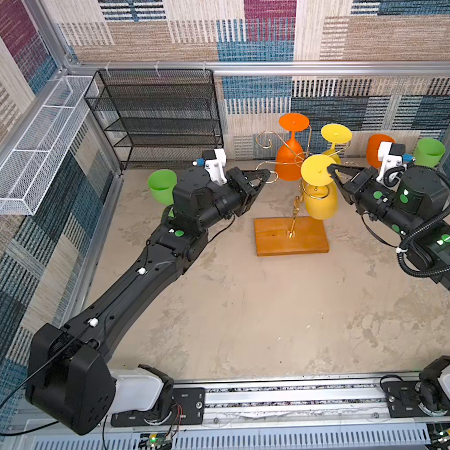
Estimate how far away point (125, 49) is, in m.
0.93
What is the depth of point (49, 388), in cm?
42.2
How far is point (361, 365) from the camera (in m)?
0.81
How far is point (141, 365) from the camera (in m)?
0.67
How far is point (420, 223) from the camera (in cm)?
52.5
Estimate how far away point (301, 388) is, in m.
0.79
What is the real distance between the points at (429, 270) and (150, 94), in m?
0.92
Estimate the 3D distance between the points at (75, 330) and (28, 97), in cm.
65.7
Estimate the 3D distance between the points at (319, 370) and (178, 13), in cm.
95.2
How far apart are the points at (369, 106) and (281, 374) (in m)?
0.85
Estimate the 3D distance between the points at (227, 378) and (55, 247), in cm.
56.4
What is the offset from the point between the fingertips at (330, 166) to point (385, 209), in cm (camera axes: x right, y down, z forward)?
8.2, 8.4, -9.5
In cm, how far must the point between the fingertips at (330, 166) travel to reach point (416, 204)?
21.2
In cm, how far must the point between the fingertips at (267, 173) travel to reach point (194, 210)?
21.6
